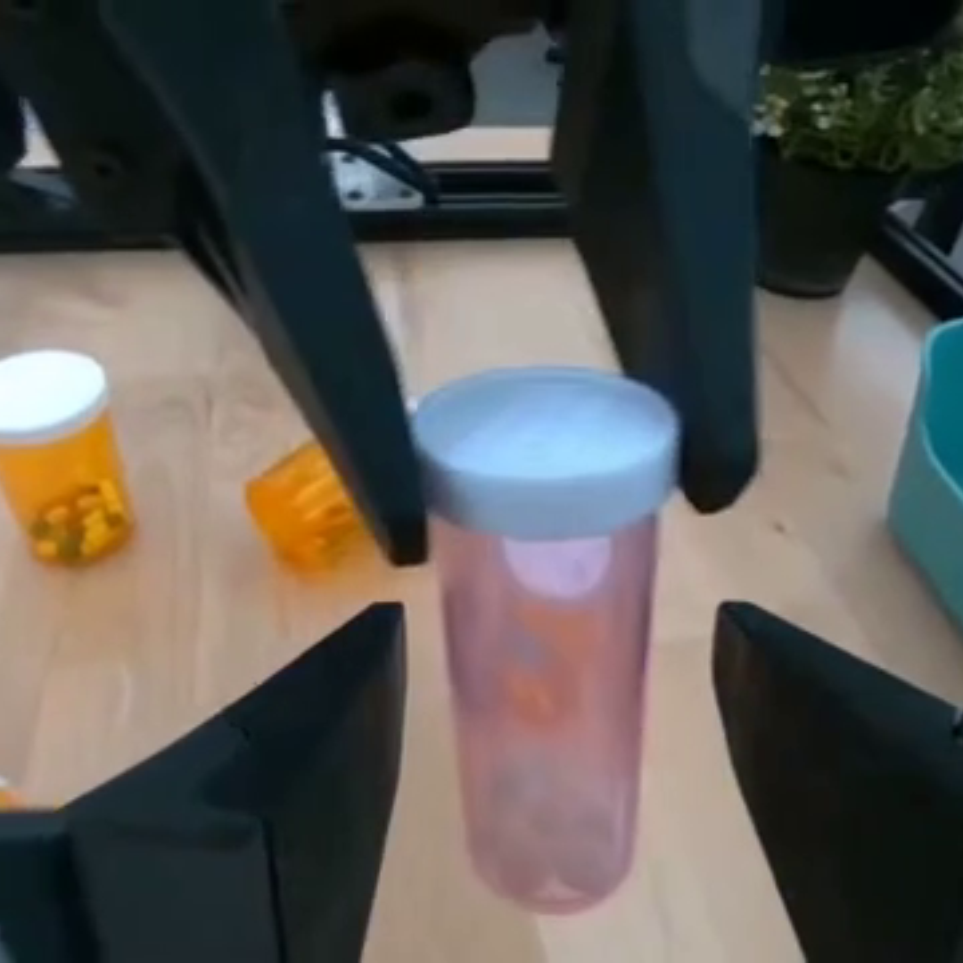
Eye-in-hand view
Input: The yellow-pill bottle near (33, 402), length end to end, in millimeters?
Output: 75 mm.
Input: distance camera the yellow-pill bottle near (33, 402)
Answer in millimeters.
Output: 277 mm.
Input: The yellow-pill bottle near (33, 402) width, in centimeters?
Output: 4 cm.
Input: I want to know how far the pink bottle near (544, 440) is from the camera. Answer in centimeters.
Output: 8 cm.
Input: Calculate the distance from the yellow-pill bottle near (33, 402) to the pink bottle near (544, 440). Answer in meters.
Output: 0.25 m.
